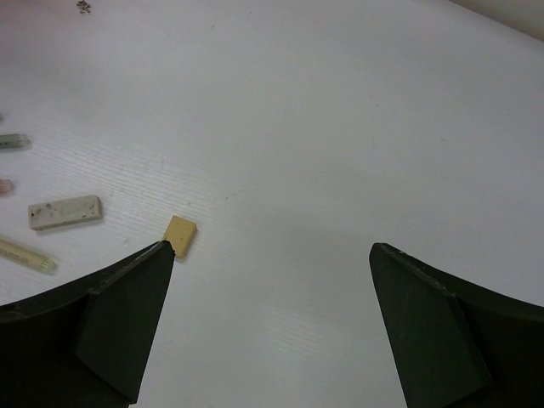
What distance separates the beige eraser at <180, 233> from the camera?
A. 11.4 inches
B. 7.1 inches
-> A.
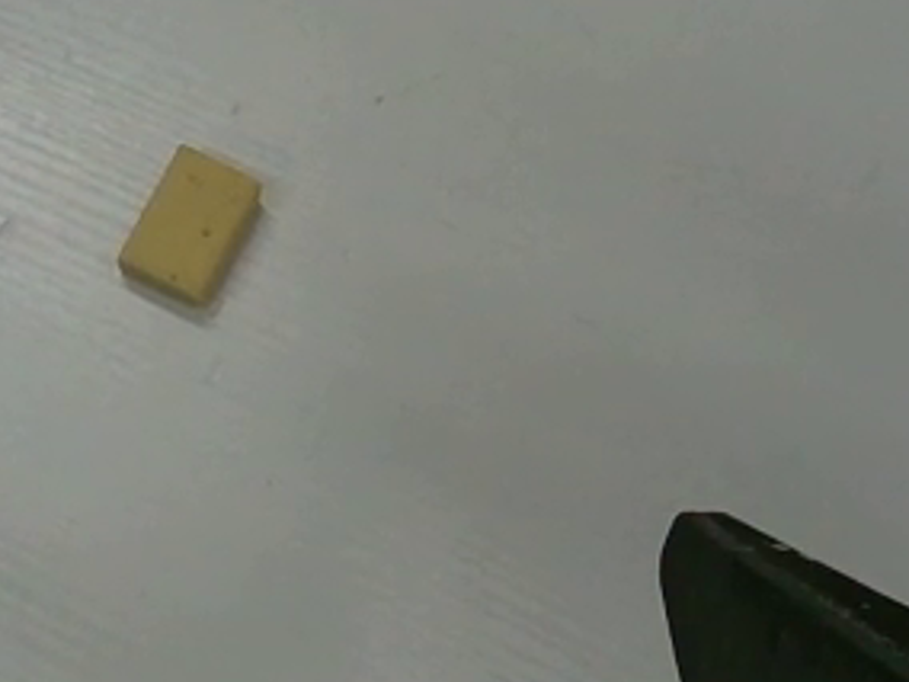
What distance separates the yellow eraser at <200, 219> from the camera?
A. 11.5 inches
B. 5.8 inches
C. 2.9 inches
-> A.
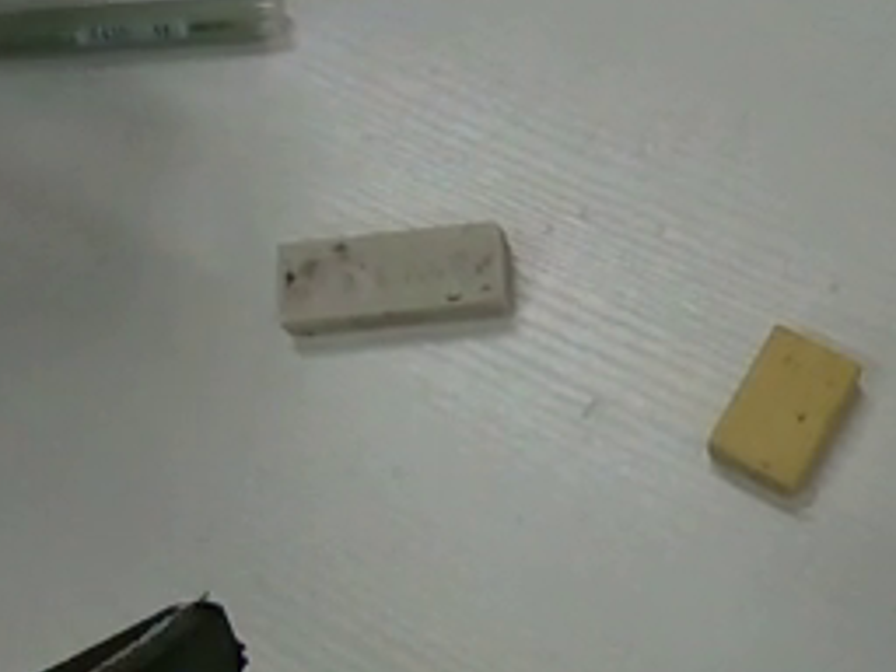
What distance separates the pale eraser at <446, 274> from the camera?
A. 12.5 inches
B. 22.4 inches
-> A.
